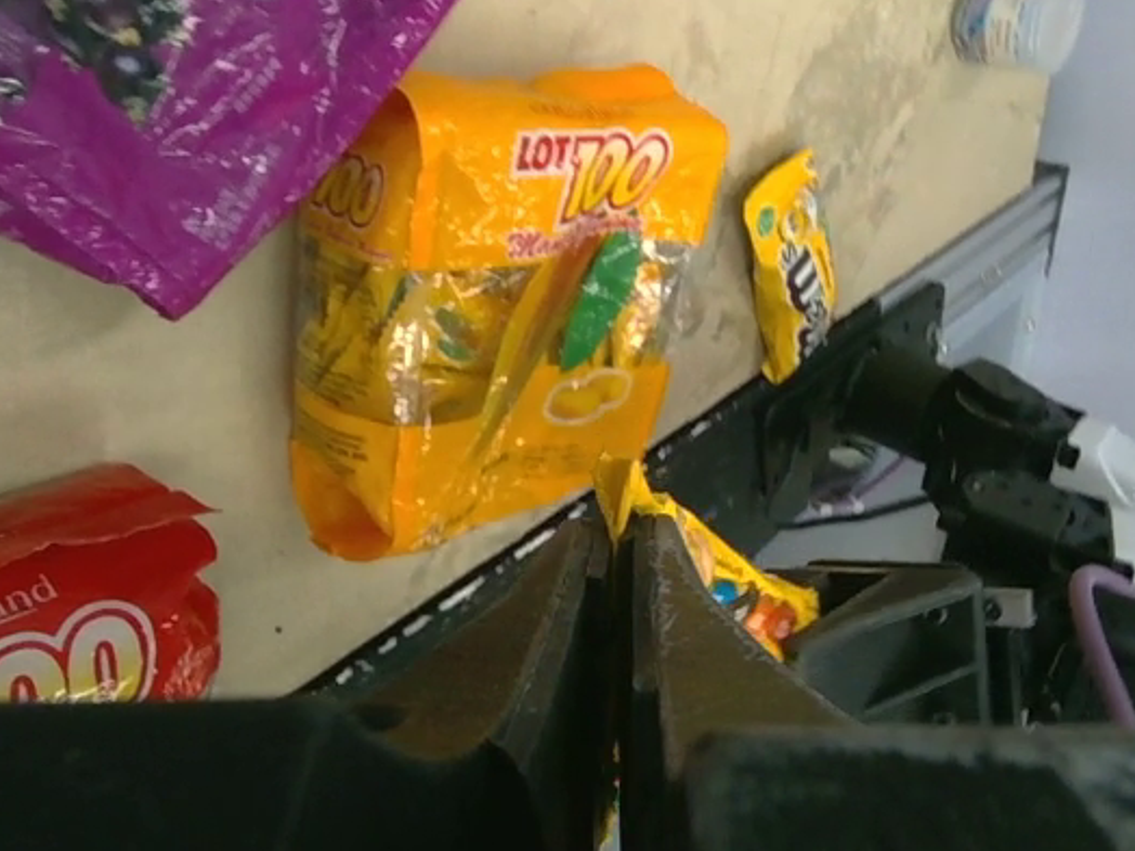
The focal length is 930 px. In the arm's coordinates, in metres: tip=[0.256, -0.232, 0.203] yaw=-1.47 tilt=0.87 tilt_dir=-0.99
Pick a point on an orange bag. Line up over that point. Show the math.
Orange bag: pixel (486, 312)
Going straight down, the gripper lands at: (157, 249)
Gap right in the image ≈ 0.069 m
Gap up in the image ≈ -0.023 m
Image right, in the arm's axes = (cos(yaw), sin(yaw)) = (cos(-1.47), sin(-1.47)) = (0.101, -0.995)
Image up, in the arm's axes = (-sin(yaw), cos(yaw)) = (0.995, 0.101)
Move = gap right · image right + gap up · image up = 0.069 · (0.101, -0.995) + (-0.023) · (0.995, 0.101) = (-0.016, -0.071) m
Goal = tip + move = (0.256, -0.232) + (-0.016, -0.071) = (0.240, -0.303) m
Length of the move = √((-0.016)² + (-0.071)²) = 0.073 m
Lined up before the move (within 0.02 m)? 0.073 ≥ 0.02, so no
